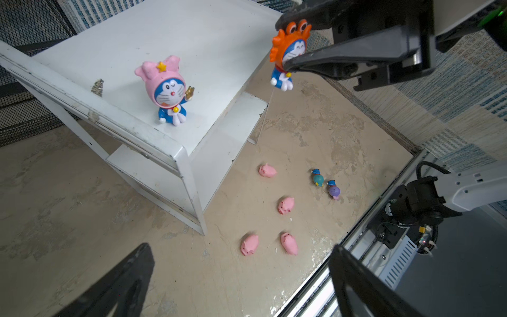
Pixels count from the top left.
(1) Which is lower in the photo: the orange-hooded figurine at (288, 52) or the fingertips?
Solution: the fingertips
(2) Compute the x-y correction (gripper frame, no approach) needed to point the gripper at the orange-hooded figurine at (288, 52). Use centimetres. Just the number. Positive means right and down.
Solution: (3.8, -9.1)
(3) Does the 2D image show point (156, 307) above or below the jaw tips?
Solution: below
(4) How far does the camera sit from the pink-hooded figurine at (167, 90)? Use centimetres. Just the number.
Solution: 13.2
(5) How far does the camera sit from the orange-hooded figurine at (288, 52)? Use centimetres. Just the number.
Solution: 14.2
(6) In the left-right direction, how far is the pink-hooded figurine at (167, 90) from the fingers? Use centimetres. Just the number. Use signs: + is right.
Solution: -5.4
